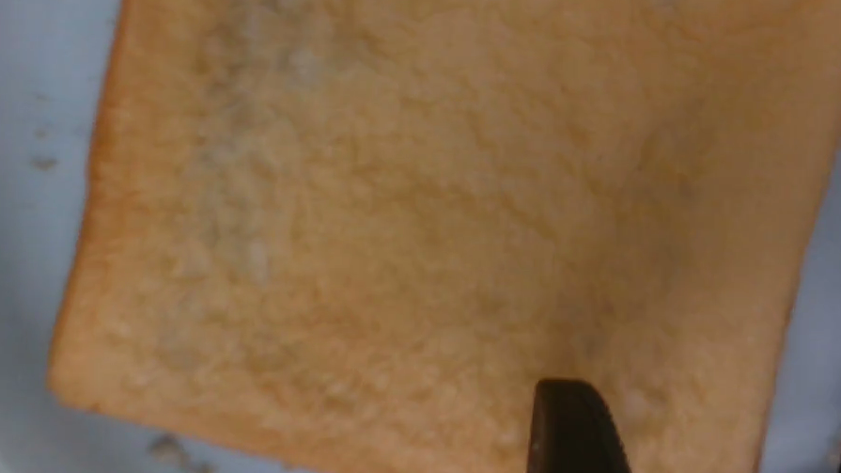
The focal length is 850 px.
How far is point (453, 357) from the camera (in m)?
0.129
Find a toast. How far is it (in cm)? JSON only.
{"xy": [477, 98], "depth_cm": 12.7}
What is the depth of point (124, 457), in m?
0.148
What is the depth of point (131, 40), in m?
0.132
